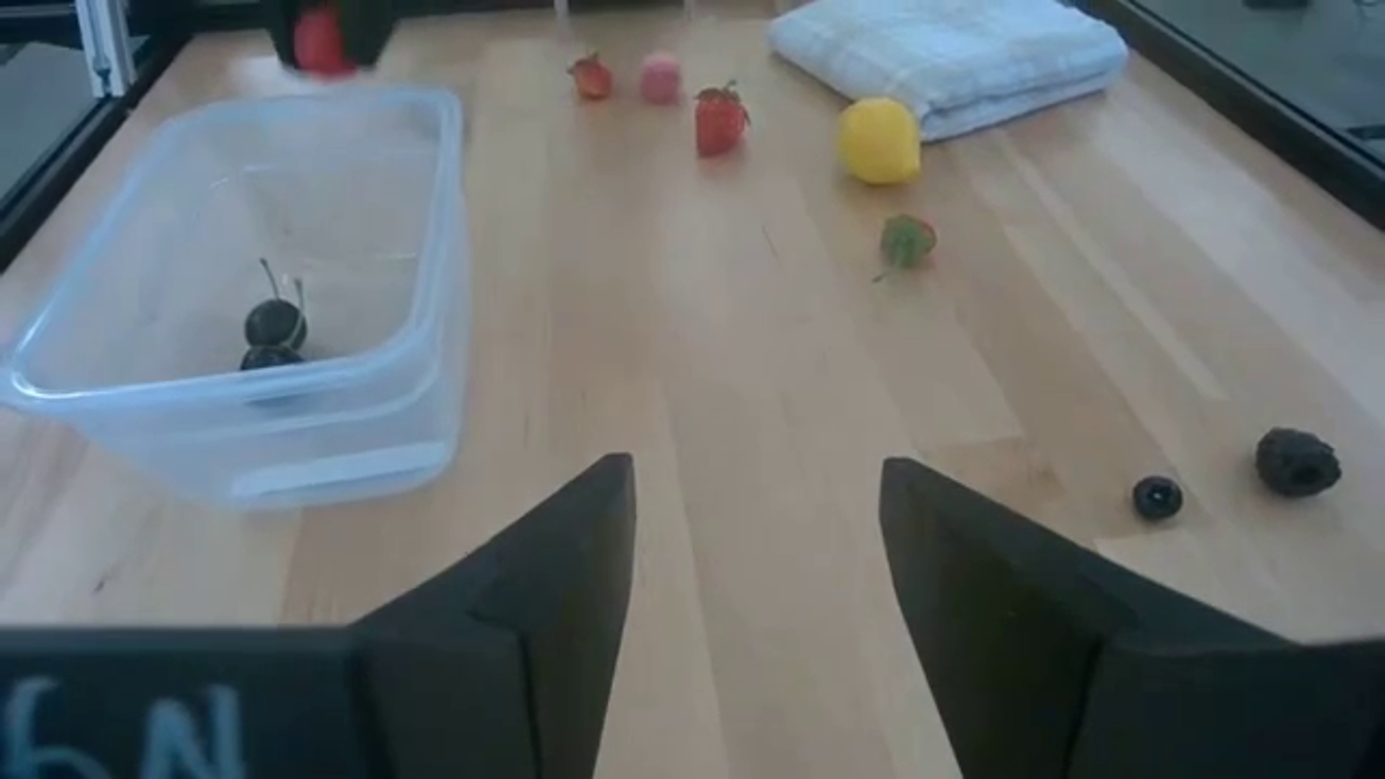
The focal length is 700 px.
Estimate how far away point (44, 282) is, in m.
0.332
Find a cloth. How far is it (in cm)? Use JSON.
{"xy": [979, 61], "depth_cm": 40.1}
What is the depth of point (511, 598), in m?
0.065
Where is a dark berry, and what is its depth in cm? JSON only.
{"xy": [1295, 457], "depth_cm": 24.0}
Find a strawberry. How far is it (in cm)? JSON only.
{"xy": [723, 117], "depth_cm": 39.7}
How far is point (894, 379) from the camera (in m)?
0.286
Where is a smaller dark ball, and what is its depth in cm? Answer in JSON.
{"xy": [275, 325], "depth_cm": 28.9}
